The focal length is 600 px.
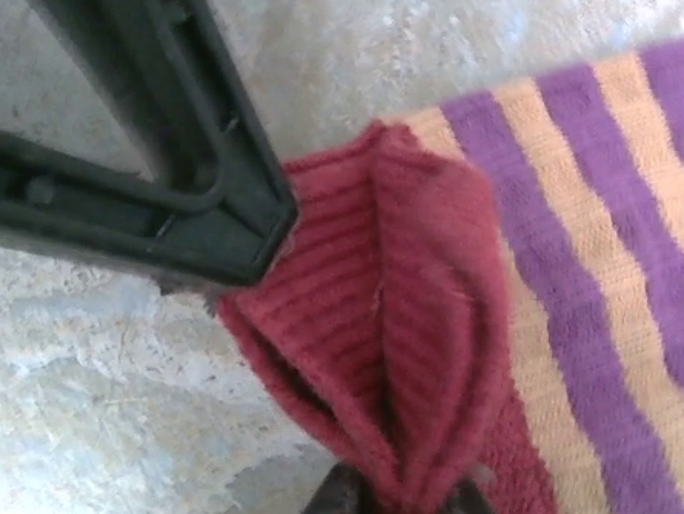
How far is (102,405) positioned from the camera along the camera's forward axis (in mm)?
107

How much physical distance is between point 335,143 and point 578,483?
7.6 cm

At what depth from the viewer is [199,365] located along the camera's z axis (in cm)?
11.0

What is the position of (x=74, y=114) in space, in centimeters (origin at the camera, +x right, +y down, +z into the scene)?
(-5.0, -2.7, 11.7)

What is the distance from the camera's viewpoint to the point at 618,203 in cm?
11.9

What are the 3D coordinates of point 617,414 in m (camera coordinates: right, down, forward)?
(0.047, 0.027, 0.099)

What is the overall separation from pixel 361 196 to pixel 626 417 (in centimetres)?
5.9

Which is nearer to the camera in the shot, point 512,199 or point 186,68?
point 186,68

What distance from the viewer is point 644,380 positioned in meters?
0.102

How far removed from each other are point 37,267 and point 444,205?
7.3 centimetres

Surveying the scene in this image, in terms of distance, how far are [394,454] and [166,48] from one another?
0.189 ft

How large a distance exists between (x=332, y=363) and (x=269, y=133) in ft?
0.175

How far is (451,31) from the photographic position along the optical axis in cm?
12.7

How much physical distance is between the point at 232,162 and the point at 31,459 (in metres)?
0.070

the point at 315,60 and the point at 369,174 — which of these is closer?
the point at 369,174

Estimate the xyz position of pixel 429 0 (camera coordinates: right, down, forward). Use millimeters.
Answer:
(19, -54, 128)

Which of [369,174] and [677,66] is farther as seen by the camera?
[677,66]

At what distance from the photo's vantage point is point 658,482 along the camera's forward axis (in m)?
0.097

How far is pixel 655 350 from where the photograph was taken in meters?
0.107

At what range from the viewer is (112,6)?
0.215 ft

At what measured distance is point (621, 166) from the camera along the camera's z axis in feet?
0.403

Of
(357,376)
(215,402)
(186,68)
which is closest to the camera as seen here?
(186,68)

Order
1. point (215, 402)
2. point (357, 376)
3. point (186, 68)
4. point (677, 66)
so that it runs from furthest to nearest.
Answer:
1. point (677, 66)
2. point (215, 402)
3. point (357, 376)
4. point (186, 68)
